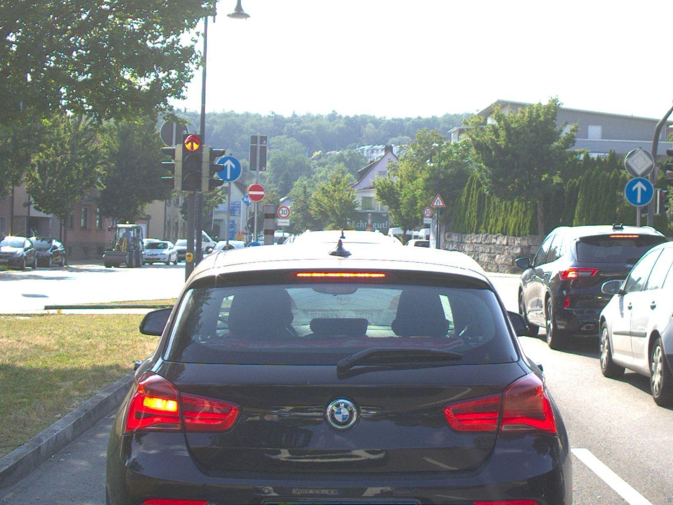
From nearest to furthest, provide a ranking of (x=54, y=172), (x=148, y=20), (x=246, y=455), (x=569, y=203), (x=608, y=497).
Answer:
(x=246, y=455) → (x=608, y=497) → (x=148, y=20) → (x=569, y=203) → (x=54, y=172)

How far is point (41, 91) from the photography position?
1636 cm

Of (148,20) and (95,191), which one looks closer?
(148,20)

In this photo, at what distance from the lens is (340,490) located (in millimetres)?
4786

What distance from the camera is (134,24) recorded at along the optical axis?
59.1 ft

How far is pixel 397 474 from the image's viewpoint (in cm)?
487

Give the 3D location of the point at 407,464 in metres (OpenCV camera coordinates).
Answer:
(0.24, 0.71, 4.89)

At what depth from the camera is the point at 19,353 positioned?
53.9ft

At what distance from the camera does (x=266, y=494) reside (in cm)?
480

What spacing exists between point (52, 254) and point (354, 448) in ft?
224

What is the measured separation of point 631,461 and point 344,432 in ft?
17.2

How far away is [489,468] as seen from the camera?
4.90 metres

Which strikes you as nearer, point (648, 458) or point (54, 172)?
point (648, 458)

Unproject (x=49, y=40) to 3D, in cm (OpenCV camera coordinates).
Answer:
(-308, -226, 1548)

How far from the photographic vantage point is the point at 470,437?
4.93 m

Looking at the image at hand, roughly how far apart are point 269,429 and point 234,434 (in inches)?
4.7

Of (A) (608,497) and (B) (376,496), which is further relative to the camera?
(A) (608,497)

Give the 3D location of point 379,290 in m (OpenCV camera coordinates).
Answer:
(0.16, 0.14, 5.33)

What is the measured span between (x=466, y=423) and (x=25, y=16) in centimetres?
1095

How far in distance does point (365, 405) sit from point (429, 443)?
0.27 metres

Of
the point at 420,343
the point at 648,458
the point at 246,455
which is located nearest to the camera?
the point at 246,455

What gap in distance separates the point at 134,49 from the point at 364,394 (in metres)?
11.6

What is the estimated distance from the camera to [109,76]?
52.6ft
